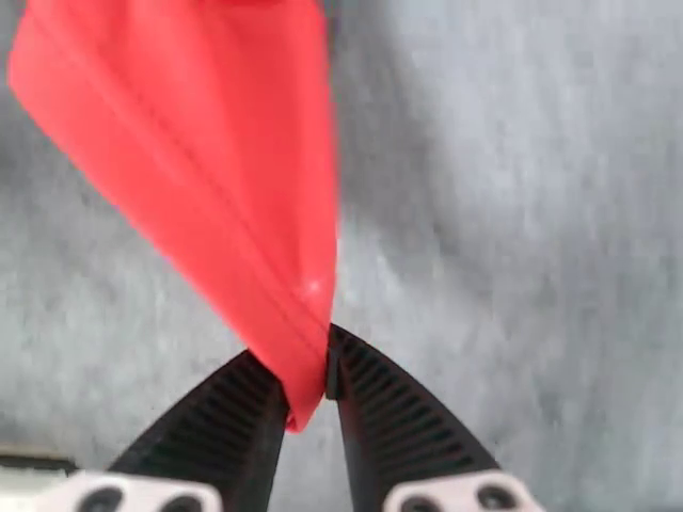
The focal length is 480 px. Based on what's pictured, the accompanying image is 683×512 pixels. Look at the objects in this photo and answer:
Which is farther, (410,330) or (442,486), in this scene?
(410,330)

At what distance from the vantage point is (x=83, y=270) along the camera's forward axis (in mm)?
202

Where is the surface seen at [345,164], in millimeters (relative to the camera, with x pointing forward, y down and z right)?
(183, -35, -3)

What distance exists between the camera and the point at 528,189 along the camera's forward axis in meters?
0.19

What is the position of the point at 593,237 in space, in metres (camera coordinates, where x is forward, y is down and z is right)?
(0.196, -0.008, 0.098)

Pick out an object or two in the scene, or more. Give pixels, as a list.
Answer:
- red cloth (213, 160)

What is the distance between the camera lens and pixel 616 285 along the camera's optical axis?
206 mm

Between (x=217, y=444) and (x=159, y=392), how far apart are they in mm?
159

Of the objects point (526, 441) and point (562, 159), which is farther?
point (526, 441)

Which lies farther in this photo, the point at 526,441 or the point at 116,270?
the point at 526,441

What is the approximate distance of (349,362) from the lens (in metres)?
0.12

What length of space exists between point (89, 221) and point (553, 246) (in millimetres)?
188

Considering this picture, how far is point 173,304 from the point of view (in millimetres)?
209

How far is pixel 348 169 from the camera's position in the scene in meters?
0.18

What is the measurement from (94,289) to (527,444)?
218 millimetres

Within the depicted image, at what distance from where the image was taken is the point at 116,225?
193 millimetres

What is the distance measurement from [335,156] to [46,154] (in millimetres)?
109

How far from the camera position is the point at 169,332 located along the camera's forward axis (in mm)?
215
